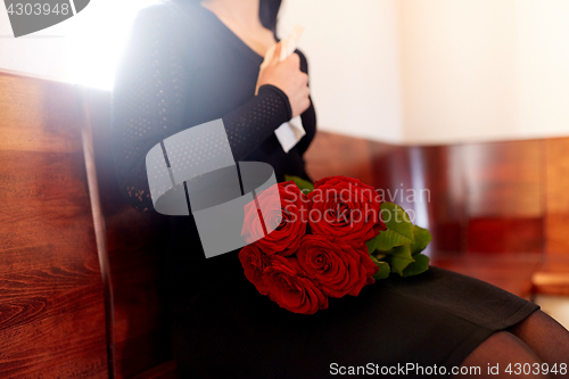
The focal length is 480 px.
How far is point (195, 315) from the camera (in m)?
0.94
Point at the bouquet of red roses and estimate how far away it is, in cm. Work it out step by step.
Location: (326, 242)
Edge pixels: (241, 249), (428, 236)
Size in pixels = √((428 - 241)² + (249 - 236)²) = 187 px
Real size ≈ 30.0 cm
Distance from the camera = focal length · real size / size in pixels = 480 · 30.0 / 187 = 77.0 cm
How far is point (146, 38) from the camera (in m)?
0.93
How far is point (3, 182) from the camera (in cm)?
85.0
